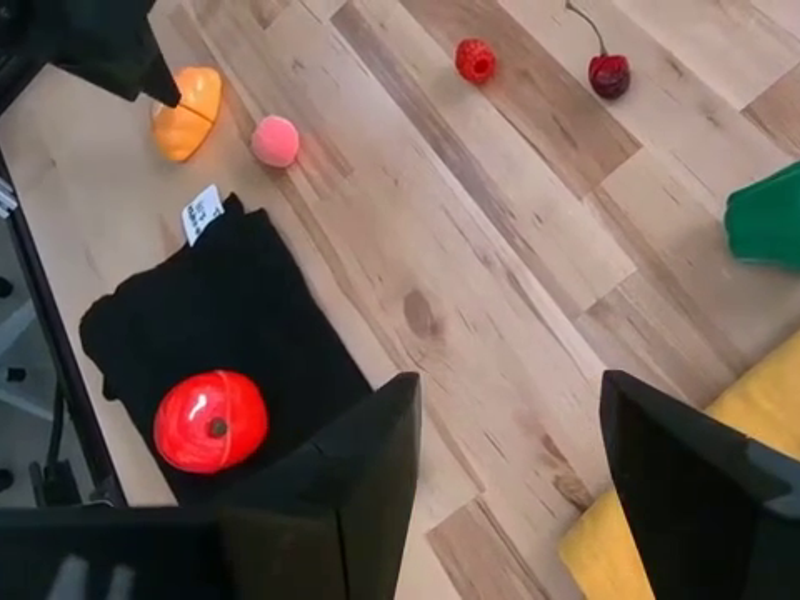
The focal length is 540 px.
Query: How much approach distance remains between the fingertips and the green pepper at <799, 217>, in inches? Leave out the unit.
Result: 4.8
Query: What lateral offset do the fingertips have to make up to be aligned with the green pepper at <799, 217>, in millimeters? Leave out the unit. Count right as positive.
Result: +124
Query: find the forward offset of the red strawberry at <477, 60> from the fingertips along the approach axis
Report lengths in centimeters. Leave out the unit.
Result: 24.7
